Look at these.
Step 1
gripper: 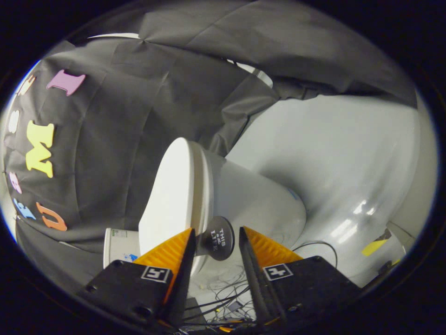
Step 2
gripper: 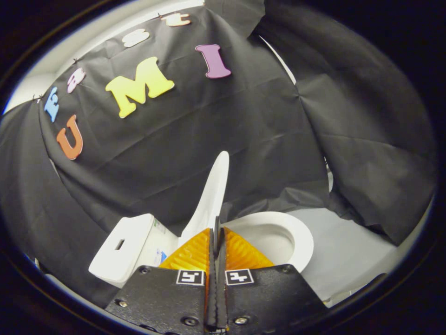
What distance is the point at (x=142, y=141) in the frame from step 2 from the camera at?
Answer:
82.4 cm
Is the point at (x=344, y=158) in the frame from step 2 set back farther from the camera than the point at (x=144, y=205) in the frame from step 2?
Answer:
no
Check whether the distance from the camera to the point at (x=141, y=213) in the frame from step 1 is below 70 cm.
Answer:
no
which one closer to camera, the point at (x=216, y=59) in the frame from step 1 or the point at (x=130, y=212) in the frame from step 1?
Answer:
the point at (x=216, y=59) in the frame from step 1
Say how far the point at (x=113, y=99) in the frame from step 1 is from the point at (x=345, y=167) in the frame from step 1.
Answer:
105.5 cm
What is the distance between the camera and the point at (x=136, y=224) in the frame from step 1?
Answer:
103.5 cm
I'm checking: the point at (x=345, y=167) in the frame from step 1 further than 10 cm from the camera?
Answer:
yes
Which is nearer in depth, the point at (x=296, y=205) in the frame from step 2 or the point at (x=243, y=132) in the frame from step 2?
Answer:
the point at (x=243, y=132) in the frame from step 2
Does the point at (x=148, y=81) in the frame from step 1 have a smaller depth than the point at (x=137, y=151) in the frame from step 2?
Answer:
yes
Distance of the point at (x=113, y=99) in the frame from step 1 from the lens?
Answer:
58.1 cm
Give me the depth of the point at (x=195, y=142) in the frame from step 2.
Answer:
89.4 cm
